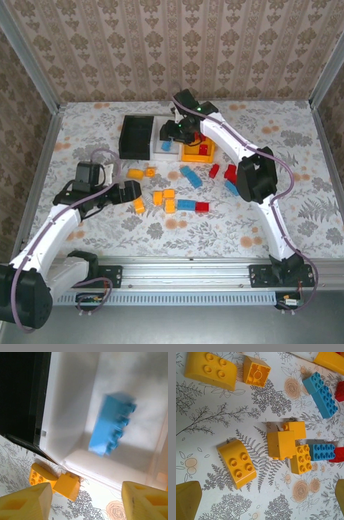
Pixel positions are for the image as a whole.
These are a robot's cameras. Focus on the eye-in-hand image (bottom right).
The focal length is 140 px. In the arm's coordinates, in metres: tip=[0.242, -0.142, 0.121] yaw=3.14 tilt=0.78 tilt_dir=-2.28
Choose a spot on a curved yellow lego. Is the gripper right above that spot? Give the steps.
Curved yellow lego: pixel (237, 463)
Where the gripper would land: (229, 471)
Error right in the picture ≈ 0.009 m
Error up in the picture ≈ 0.009 m
Picture right, in the arm's axes = (cos(yaw), sin(yaw)) = (cos(3.14), sin(3.14)) = (-1.000, 0.002)
Picture up, in the arm's axes = (-sin(yaw), cos(yaw)) = (-0.002, -1.000)
Move = error right * picture right + error up * picture up = 0.009 * (-1.000, 0.002) + 0.009 * (-0.002, -1.000) = (-0.009, -0.009) m
Target = tip + move = (0.242, -0.142) + (-0.009, -0.009) = (0.233, -0.151) m
Length of the move = sqrt((-0.009)^2 + (-0.009)^2) = 0.013 m
Lined up (within 0.02 m)? 0.013 < 0.02, so yes
